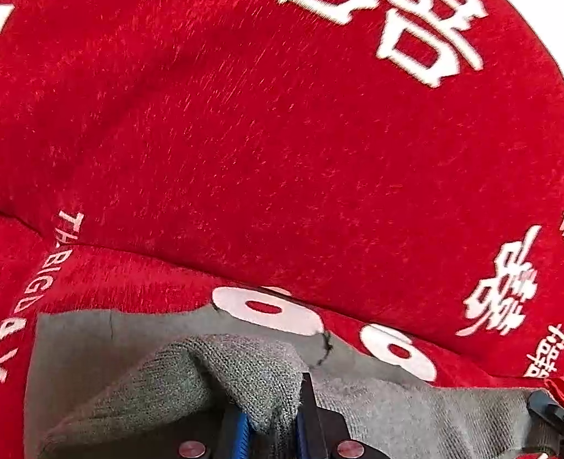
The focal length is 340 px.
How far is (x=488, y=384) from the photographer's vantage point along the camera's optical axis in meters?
0.497

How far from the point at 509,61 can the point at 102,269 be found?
54.3cm

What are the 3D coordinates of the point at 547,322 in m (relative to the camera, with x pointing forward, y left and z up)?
(0.534, -0.559, -0.160)

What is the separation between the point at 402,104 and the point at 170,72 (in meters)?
0.222

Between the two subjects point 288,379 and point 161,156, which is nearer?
point 288,379

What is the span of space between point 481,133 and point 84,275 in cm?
46.6

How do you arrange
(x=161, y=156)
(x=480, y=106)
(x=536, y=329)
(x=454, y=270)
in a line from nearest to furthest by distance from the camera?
(x=161, y=156) → (x=480, y=106) → (x=454, y=270) → (x=536, y=329)

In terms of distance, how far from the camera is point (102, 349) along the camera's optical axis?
22.3 centimetres

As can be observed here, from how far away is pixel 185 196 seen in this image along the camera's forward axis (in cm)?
31.1

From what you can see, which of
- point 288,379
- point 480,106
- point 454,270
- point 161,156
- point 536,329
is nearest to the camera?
point 288,379

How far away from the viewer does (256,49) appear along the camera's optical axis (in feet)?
0.921

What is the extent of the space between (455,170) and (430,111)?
0.075 metres

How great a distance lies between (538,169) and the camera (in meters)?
0.394

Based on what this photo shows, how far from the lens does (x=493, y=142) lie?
35.7cm

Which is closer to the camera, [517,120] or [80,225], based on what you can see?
[80,225]

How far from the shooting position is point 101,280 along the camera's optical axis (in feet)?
0.983

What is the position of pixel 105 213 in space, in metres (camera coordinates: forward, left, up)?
(0.313, 0.177, 0.023)

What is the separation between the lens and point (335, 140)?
31.6 centimetres

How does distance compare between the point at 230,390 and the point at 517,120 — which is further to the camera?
the point at 517,120

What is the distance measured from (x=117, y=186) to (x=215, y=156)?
0.328 ft

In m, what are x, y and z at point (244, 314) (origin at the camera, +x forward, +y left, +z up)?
(0.357, 0.040, -0.090)

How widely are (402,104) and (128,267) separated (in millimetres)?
328

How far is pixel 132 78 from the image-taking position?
263 mm
